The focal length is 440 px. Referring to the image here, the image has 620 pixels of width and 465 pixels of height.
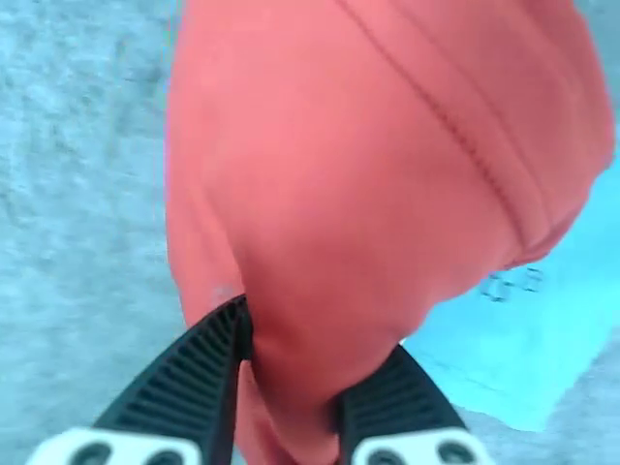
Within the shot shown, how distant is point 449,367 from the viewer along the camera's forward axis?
0.24 metres

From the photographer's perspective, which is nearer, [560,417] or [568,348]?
[568,348]

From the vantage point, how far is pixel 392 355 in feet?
0.34

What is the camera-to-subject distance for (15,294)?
0.23 m

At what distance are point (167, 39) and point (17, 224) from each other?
0.12 metres

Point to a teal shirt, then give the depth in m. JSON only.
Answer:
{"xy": [523, 330], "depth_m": 0.229}

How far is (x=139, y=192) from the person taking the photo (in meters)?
0.23

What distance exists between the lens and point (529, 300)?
225 mm

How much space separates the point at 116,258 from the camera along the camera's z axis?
233 millimetres

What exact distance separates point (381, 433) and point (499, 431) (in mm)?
244

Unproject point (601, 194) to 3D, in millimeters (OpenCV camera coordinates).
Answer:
(139, -19, 217)

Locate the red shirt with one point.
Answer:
[368,174]

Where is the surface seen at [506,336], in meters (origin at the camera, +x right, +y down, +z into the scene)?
(0.098, 0.055, 0.231)

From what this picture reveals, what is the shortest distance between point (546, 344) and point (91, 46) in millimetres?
270

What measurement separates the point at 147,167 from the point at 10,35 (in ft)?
0.28

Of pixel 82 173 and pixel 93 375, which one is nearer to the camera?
pixel 82 173

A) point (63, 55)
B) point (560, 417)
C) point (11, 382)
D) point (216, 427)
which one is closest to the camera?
point (216, 427)

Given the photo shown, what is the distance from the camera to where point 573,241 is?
0.22 metres

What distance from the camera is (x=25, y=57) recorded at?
205mm
